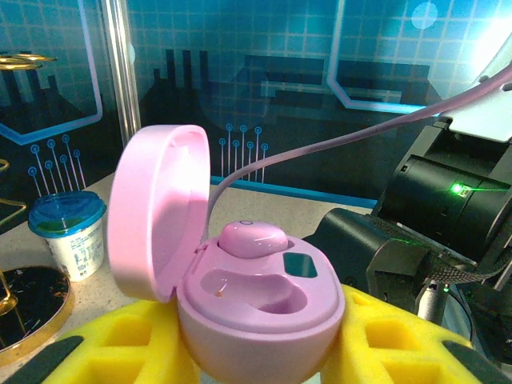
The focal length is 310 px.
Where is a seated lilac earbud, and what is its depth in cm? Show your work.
Pixel: (252, 238)
Edge pixels: (218, 240), (287, 240)
Size in pixels = 287 - 218 = 69 px
Actual size: about 2.0 cm
Depth = focal length * actual size / size in pixels = 310 * 2.0 / 69 = 9.0 cm
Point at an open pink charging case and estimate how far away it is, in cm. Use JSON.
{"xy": [256, 312], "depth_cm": 6.0}
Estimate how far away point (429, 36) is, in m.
0.581
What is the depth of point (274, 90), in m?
0.696
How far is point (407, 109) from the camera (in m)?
0.640
